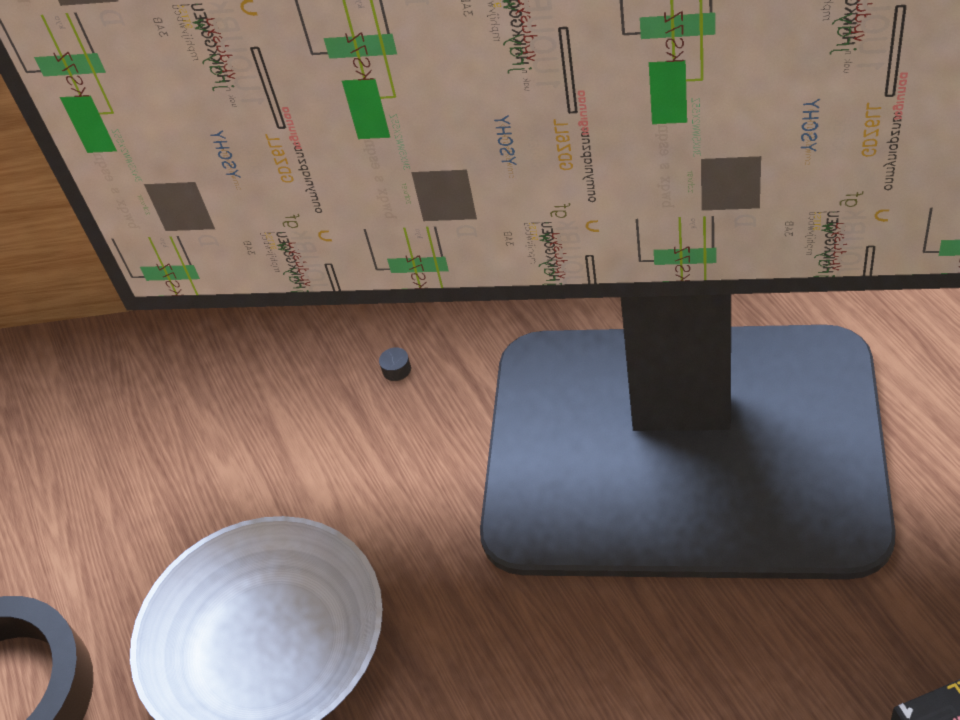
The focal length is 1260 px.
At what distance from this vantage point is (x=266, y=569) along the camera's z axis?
69.7 centimetres

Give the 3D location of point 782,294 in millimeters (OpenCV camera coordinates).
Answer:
(188, -41, 780)

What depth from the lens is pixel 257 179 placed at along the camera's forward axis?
58.1 centimetres

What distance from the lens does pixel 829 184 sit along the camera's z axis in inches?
21.63

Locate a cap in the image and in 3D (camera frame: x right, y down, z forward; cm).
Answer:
[395, 364], at (-5.2, 0.3, 77.5)

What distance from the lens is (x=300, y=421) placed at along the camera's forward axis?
0.772 m

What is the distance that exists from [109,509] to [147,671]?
0.131m

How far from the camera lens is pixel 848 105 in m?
0.516

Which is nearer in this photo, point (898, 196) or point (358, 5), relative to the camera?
point (358, 5)

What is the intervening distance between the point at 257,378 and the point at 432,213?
0.843 ft

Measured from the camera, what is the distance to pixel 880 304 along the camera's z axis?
0.764 m

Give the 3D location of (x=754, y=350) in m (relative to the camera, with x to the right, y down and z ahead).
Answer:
(0.162, -0.006, 0.742)

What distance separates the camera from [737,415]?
714 mm

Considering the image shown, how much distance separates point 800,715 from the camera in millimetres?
606

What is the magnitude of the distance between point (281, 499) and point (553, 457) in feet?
0.530

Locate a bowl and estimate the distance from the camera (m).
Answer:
[257, 625], 0.678 m

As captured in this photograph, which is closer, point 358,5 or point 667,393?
point 358,5

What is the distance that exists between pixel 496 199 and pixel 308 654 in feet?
0.865

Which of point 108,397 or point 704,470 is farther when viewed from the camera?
point 108,397
